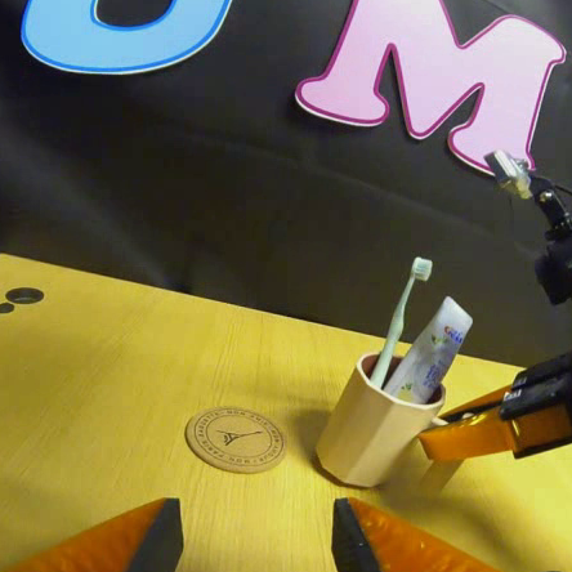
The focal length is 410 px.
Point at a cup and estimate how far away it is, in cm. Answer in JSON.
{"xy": [372, 427], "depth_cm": 29.0}
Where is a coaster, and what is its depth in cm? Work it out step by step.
Position in the image: (235, 437)
Edges: (185, 428), (283, 450)
Apparent size = √((283 − 185)² + (450 − 428)²) = 100 px
Physical size ≈ 8.7 cm
Distance = focal length × physical size / apparent size = 410 × 8.7 / 100 = 35.7 cm
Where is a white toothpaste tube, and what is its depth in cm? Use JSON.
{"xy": [412, 385], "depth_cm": 29.6}
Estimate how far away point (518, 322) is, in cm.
60.7
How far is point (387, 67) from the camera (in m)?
0.401
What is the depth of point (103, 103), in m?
0.431
